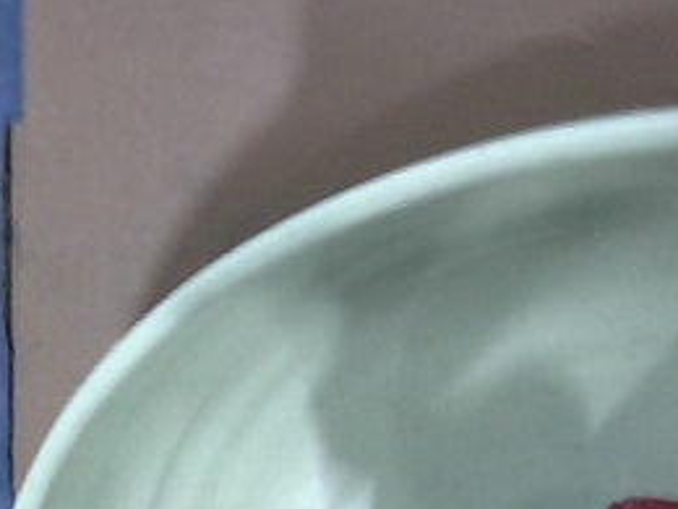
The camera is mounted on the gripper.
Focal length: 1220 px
(1) What's the length of the vector from point [496, 322] to point [285, 332] in cm? Reply in plain English.
Solution: 2.5 centimetres or so.
(2) Quick one: depth of point [79, 275] in cm? Reply in plain English.
Solution: Approximately 16.5 centimetres.
(3) I'd like the distance from the camera to point [335, 338]. In cm, please. Reply in plain English.
Solution: Estimated at 14.6 centimetres.
